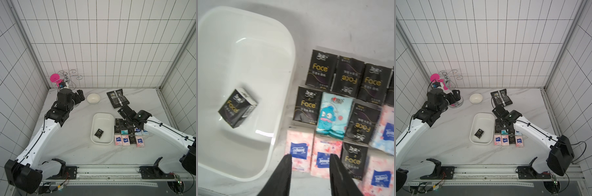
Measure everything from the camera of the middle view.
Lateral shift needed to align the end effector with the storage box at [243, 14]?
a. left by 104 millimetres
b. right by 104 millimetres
a.
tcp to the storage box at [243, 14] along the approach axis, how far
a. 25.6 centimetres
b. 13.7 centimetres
b.
